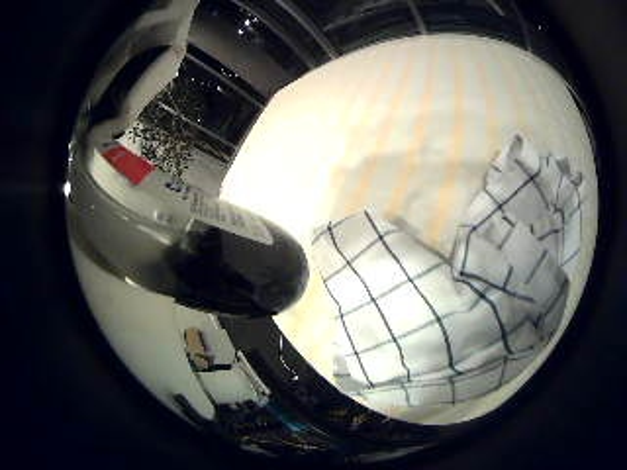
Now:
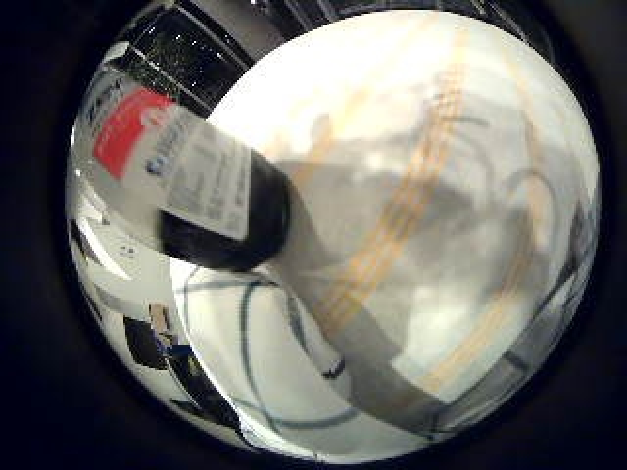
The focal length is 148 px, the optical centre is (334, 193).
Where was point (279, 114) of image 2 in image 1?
[337, 154]
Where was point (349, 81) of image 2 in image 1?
[371, 135]
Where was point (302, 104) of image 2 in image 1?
[350, 149]
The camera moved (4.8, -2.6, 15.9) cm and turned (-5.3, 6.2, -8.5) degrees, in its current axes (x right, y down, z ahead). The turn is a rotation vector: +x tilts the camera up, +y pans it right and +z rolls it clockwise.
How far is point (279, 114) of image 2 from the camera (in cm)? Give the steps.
Same point in image 1: (337, 154)
Lens distortion: too large to triangulate
Depth by eye ≈ 14.7 cm
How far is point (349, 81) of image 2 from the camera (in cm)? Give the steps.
Same point in image 1: (371, 135)
Lens distortion: too large to triangulate
Depth by eye ≈ 11.9 cm
